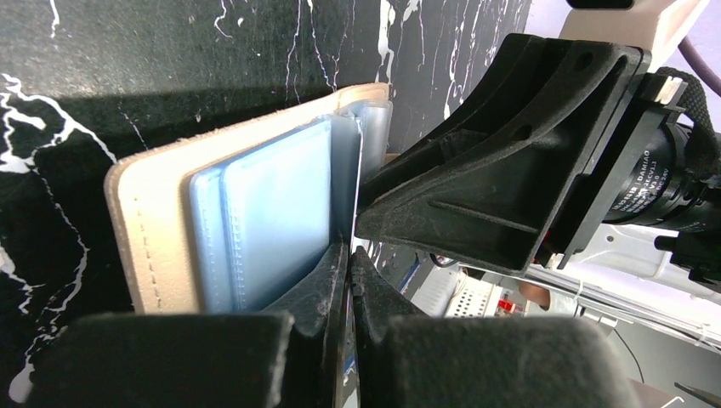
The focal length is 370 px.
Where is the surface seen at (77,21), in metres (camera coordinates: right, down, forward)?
(-0.052, -0.035, 0.069)

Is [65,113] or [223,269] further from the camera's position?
[223,269]

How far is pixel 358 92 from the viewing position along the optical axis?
0.17 meters

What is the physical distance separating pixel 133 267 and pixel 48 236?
0.060ft

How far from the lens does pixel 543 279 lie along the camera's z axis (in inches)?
30.23

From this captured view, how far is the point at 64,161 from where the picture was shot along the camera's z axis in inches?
2.90

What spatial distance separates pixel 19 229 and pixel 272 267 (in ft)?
0.19

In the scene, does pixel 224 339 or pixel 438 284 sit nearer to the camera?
pixel 224 339

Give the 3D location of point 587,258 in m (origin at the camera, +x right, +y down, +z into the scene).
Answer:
(0.273, 0.060, 0.424)

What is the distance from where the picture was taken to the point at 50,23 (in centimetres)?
6.5

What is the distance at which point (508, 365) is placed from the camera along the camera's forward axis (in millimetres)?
30

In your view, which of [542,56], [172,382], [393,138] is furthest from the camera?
[393,138]

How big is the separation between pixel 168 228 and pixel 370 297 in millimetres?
49

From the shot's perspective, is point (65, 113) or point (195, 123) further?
point (195, 123)

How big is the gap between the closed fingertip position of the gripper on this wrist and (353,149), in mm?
42

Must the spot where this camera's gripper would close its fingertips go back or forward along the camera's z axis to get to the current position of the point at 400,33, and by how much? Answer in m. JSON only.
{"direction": "forward", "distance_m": 0.043}

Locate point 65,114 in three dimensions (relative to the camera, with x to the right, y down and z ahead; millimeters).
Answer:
(-57, -18, 71)

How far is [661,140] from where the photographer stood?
0.543 ft

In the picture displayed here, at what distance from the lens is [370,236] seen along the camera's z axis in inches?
6.42

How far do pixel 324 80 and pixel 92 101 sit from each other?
87 millimetres

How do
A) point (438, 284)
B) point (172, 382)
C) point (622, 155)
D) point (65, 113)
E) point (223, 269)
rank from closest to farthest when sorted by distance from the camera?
point (172, 382) → point (65, 113) → point (223, 269) → point (622, 155) → point (438, 284)

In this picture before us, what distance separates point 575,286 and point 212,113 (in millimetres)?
846

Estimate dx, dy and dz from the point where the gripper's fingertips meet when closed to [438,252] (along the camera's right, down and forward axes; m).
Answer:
(0.040, 0.002, 0.016)

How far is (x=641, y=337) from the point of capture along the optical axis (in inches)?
32.28

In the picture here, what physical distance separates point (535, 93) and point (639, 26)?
44mm

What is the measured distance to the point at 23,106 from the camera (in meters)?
0.07

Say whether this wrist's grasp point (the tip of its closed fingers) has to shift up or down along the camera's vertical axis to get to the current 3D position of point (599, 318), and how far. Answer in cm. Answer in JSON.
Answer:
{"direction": "down", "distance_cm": 21.6}
